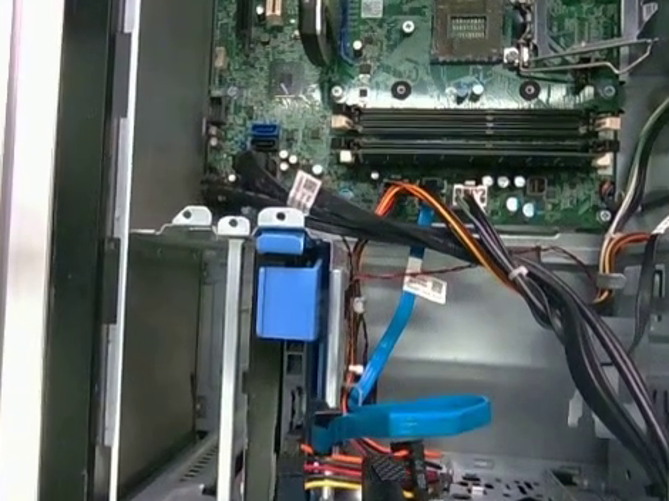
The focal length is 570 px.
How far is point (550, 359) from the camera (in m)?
0.346
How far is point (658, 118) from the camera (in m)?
0.316
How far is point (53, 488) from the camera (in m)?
0.203
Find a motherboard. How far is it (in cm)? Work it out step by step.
Position in the image: (447, 53)
Opposite edges: (214, 46), (622, 74)
Span in the image = √((622 − 214)² + (74 − 46)²) = 409 px
Actual span ≈ 24.7 cm
Depth = focal length × actual span / span in the image = 570 × 24.7 / 409 = 34.4 cm
